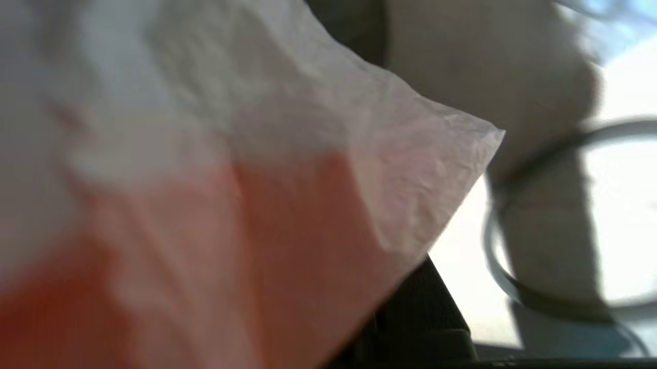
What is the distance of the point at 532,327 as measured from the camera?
0.438 m

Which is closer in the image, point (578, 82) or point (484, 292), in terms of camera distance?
point (578, 82)

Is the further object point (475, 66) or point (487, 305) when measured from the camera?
point (487, 305)

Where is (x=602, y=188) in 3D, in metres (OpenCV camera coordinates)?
(0.275, 0.004, 0.330)

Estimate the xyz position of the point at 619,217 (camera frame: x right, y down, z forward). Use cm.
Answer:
(29.8, 3.3, 33.6)

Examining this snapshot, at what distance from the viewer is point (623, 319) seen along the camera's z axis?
0.389 meters

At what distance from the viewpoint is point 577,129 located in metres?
0.311

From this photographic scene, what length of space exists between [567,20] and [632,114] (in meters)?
0.106

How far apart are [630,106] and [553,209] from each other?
12.2cm

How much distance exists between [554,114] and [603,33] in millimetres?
72

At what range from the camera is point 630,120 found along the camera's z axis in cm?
29.2

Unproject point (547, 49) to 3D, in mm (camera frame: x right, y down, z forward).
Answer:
(187, -117, 282)

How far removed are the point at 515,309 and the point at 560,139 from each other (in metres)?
0.241

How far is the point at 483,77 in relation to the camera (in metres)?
0.306

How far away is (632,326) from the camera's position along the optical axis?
0.390 m

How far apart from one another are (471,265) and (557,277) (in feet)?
0.324

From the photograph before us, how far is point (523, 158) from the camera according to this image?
34.1 cm

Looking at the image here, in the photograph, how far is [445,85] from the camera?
31.6cm

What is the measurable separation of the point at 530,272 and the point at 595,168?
15.1 centimetres

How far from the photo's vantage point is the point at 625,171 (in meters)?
0.315

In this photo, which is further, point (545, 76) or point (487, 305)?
point (487, 305)
